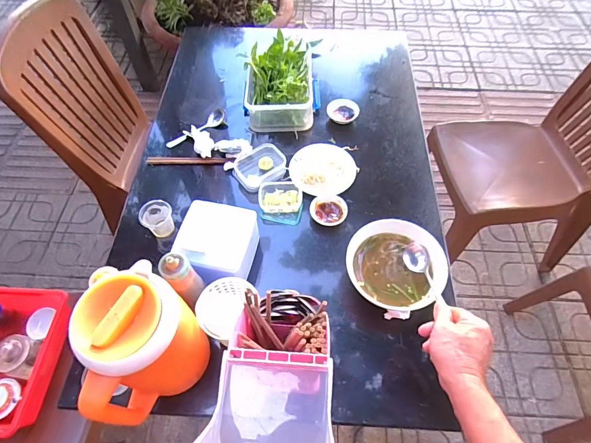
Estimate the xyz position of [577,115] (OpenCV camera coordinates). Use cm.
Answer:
(83.5, -31.6, 110.5)

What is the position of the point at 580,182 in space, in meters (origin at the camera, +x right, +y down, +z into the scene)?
(0.834, -0.115, 1.090)

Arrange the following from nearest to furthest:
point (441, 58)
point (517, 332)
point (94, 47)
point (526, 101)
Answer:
point (94, 47) → point (517, 332) → point (526, 101) → point (441, 58)

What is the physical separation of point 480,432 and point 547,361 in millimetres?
1093

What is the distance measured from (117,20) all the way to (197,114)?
39.80 inches

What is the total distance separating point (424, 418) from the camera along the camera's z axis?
0.60 metres

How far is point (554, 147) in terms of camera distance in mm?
1152

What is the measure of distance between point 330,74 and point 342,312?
66.3 centimetres

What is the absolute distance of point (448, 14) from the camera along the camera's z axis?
2.08m

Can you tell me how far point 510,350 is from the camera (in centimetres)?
129.6

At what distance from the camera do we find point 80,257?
146.1cm

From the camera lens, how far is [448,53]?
198.1 cm

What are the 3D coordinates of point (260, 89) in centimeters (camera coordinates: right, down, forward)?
(-8.7, -32.3, 90.8)

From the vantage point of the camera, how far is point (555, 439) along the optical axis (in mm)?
1127

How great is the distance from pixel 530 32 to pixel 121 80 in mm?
2100

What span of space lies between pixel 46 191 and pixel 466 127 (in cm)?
170.4

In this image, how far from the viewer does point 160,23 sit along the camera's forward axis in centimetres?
167.0

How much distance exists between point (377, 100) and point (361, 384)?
0.69m

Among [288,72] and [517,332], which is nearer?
[288,72]

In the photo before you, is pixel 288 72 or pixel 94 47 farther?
pixel 94 47

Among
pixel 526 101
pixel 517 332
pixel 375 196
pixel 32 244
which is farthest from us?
pixel 526 101

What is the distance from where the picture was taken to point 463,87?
1.88m

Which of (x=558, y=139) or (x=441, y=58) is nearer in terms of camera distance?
(x=558, y=139)
